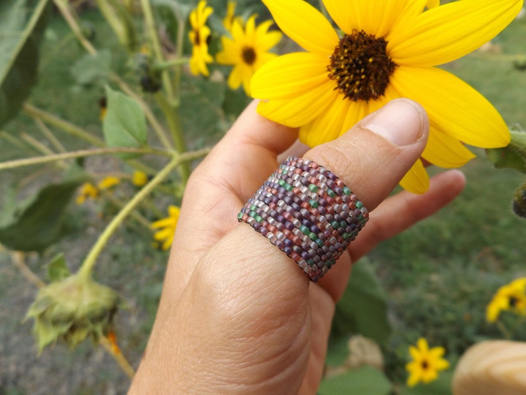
Quick one: depth of the plant stem near 132,205?
a. 7.3 inches b. 15.0 inches
-> a. 7.3 inches
Estimate how far the beaded ring near 305,215 lies from the plant stem near 132,205 in the physical scene.
a. 2.6 inches b. 4.6 inches
-> a. 2.6 inches
How far away from the viewer does the yellow petal near 452,106 sit?
a. 2.8 inches b. 5.7 inches c. 1.4 inches
-> b. 5.7 inches
Please report the distance between the lens and the wilted sunflower head.
a. 3.5 inches b. 1.6 inches c. 15.3 inches d. 7.3 inches
-> d. 7.3 inches
Looking at this photo, what's the depth of the beaded ring?
a. 5.5 inches b. 10.7 inches
-> a. 5.5 inches
Check: the surface at 413,1 nearer than 7 inches to camera?
a. No b. Yes
-> b. Yes
